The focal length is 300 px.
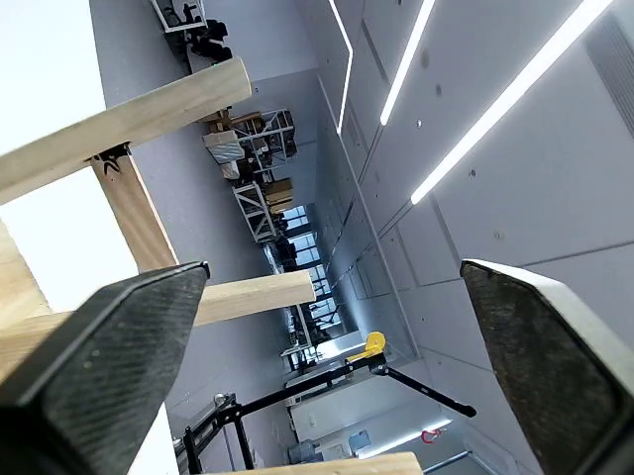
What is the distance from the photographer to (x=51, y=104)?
0.359 meters

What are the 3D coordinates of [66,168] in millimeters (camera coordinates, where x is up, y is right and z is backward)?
(39, -120, -139)

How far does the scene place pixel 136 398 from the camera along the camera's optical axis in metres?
0.065

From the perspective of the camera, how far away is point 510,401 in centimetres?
7.4

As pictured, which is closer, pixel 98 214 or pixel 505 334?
pixel 505 334

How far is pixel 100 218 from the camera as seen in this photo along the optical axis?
38.7 centimetres

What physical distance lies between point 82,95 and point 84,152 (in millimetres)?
433

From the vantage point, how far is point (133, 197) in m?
0.138

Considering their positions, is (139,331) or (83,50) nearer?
(139,331)

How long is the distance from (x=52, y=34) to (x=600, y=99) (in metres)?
2.086

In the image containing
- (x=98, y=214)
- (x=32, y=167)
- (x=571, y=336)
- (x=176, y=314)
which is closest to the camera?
(x=571, y=336)

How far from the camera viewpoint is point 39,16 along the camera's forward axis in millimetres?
382

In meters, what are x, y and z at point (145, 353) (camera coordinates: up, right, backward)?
(-0.023, -0.040, -0.067)

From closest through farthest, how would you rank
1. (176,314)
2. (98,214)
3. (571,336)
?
(571,336)
(176,314)
(98,214)

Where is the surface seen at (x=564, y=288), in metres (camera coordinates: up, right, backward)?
(-0.008, 0.051, -0.064)

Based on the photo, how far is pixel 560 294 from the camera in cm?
6.2

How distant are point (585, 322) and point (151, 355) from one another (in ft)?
0.298

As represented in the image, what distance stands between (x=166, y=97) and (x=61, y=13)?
21.18 inches

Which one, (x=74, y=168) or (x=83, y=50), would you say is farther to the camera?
(x=83, y=50)

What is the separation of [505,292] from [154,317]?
0.277ft

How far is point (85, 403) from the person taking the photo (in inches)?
1.99

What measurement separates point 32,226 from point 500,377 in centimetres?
38.0

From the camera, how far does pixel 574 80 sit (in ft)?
5.103
